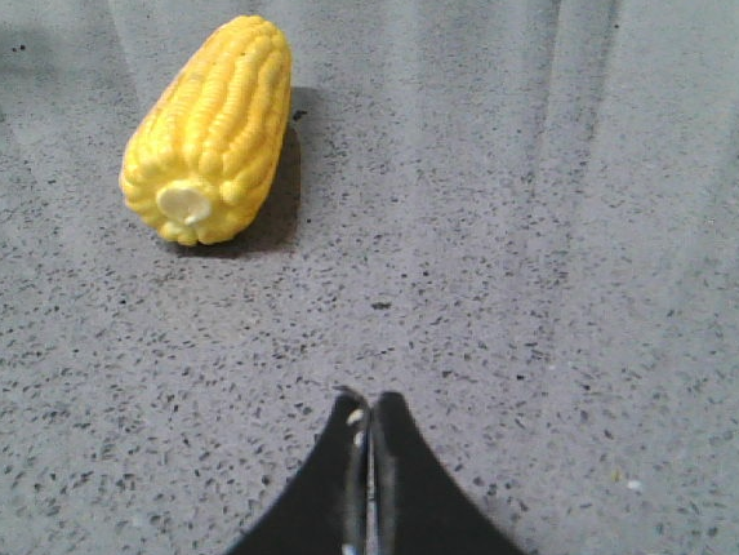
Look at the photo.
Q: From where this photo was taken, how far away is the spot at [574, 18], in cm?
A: 44.0 centimetres.
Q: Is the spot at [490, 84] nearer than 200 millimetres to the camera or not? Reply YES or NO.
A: NO.
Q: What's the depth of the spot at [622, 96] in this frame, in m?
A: 0.332 metres.
